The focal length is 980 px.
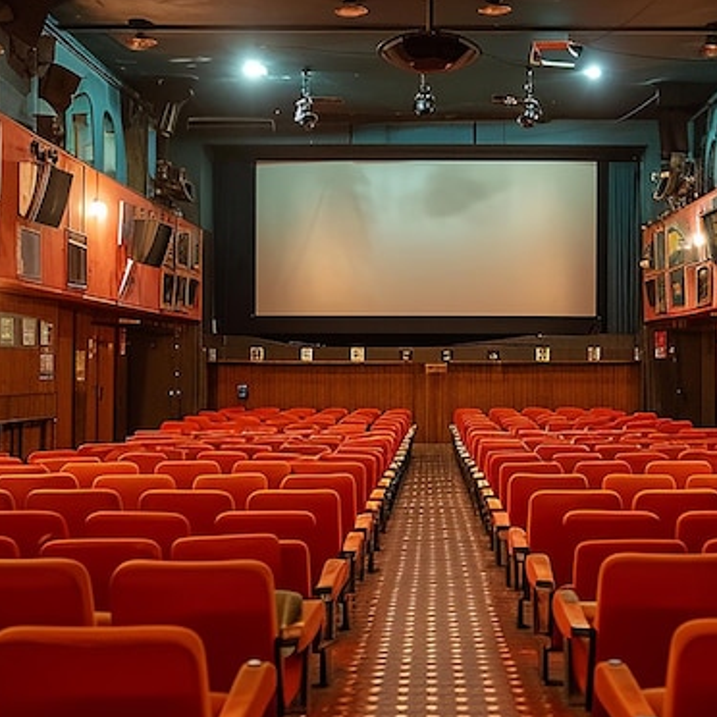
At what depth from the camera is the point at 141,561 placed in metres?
3.11

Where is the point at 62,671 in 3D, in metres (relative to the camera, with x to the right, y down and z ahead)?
(-0.64, 0.68, 2.15)

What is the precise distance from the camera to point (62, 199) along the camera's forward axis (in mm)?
11745

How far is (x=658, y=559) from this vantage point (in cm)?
303

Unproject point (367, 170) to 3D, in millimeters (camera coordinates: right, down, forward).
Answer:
(184, -3547, 18671)

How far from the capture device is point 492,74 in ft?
50.6

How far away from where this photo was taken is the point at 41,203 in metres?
11.3

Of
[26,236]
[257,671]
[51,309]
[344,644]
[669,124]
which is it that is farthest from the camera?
[669,124]

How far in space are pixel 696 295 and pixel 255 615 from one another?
12.9m

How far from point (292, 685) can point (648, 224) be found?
15.6m

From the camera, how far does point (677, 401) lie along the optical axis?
18.0 metres

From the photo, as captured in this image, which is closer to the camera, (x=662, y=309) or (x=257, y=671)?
(x=257, y=671)

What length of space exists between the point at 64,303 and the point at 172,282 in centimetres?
286

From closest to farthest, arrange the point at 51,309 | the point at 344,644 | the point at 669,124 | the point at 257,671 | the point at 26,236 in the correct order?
the point at 257,671 → the point at 344,644 → the point at 26,236 → the point at 51,309 → the point at 669,124

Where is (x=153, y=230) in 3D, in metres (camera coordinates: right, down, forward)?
(-3.05, -1.90, 14.96)

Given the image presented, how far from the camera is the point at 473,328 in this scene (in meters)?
18.5

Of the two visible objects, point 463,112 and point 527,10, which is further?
point 463,112

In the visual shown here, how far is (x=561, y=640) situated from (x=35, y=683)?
9.61 feet

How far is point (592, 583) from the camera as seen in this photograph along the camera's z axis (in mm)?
3779

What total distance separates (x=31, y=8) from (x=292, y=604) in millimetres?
9845

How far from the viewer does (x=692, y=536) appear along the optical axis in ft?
13.8

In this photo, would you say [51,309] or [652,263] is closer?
[51,309]

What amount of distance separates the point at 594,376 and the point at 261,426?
26.3 ft
